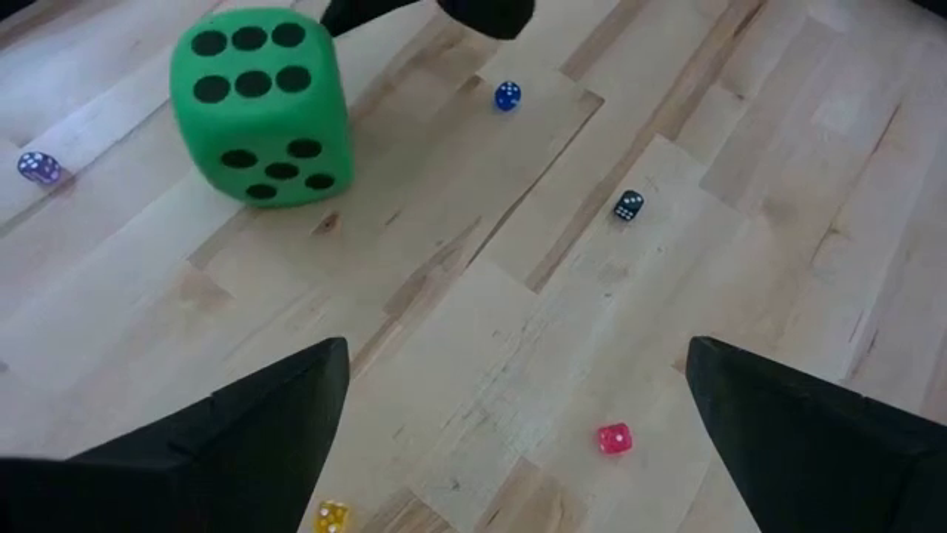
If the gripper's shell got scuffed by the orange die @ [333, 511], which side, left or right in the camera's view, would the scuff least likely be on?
right

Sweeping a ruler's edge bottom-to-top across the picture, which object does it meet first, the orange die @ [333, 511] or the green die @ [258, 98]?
the orange die

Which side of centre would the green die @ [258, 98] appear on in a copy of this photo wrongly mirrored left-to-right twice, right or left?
left

